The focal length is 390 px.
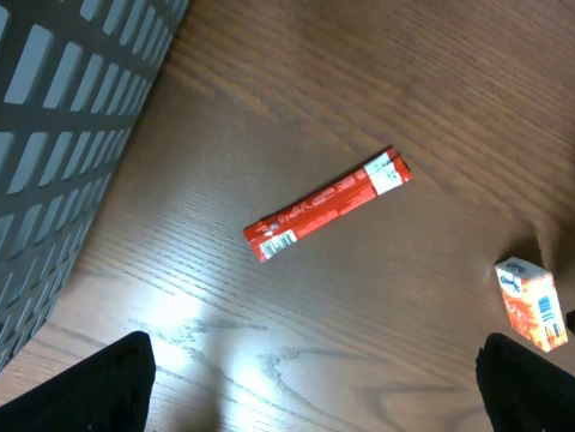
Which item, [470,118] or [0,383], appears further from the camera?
[0,383]

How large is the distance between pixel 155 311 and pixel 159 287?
24 mm

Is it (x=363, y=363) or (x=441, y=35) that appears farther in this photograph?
(x=363, y=363)

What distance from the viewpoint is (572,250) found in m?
0.379

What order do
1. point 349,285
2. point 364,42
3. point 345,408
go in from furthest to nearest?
1. point 345,408
2. point 349,285
3. point 364,42

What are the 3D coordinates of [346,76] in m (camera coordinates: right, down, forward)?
(0.053, -0.123, 0.340)

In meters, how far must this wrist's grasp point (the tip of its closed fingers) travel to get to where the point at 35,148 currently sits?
0.137

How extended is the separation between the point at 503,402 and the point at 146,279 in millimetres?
333

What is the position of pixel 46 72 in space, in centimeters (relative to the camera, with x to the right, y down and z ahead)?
(-8.4, -5.0, 14.0)

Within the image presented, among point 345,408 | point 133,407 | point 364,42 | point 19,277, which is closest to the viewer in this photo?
point 133,407

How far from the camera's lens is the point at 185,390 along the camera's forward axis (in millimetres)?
387

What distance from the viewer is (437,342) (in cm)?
39.0

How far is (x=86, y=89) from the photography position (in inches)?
7.06

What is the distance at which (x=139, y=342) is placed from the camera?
95 mm

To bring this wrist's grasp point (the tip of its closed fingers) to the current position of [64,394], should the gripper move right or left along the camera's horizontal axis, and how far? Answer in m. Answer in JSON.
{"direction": "left", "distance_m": 0.043}

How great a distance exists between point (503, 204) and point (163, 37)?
0.330 meters

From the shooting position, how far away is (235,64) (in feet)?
1.097

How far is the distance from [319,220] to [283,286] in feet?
0.239

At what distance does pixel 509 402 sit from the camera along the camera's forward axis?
79 mm

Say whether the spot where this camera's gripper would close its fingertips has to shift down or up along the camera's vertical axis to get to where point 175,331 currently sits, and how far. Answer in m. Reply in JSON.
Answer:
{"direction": "down", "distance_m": 0.076}

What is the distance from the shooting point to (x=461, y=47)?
0.339 metres

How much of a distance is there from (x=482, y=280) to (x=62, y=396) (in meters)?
0.392

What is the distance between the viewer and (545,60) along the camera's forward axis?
0.344 meters

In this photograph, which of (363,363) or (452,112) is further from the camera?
(363,363)

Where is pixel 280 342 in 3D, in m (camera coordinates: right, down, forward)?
(-0.006, 0.124, 0.382)

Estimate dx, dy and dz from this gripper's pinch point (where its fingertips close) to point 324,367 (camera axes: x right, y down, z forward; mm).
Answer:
(32, 119, 294)

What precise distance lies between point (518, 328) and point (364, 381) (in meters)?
0.164
